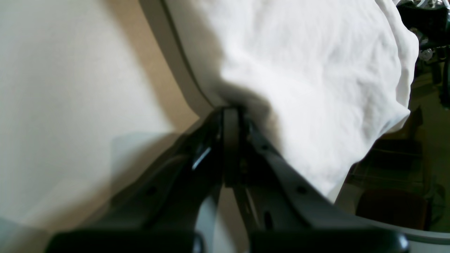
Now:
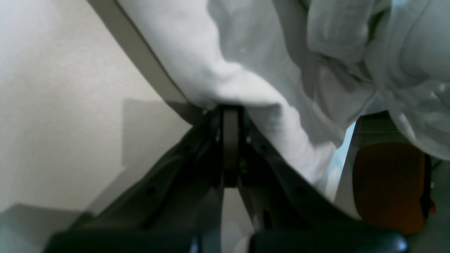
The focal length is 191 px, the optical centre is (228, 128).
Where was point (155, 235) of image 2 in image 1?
on the gripper
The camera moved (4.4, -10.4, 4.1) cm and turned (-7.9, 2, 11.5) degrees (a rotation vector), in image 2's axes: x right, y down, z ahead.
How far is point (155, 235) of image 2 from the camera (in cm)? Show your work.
Match in image 1: it moves with the camera, so can't triangulate
Estimated depth ~ 3.8 cm
